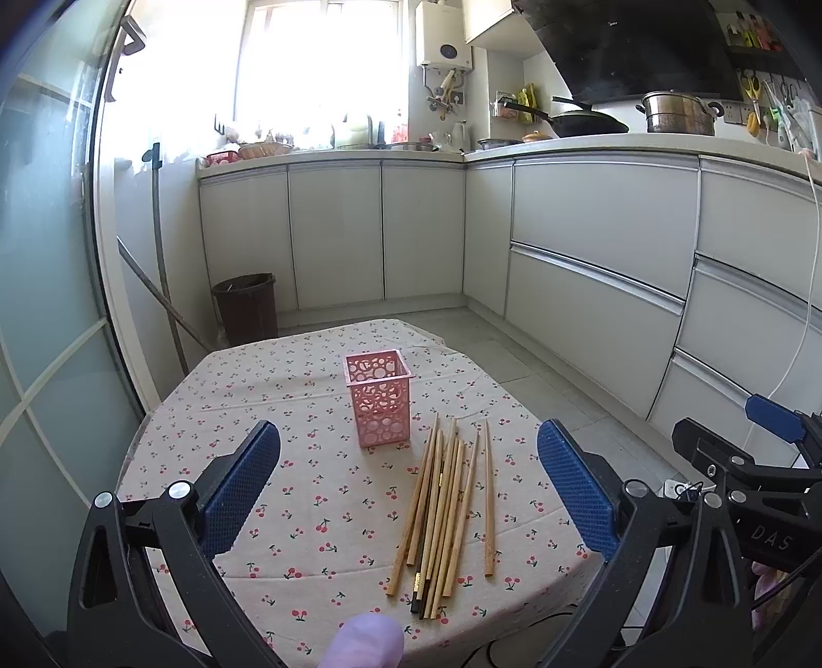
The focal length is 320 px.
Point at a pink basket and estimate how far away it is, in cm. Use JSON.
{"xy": [378, 393], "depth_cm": 36.3}
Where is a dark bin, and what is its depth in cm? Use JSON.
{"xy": [246, 304], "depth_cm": 101.6}
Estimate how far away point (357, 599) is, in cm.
20.2
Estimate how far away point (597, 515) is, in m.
0.064
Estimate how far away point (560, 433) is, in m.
0.094
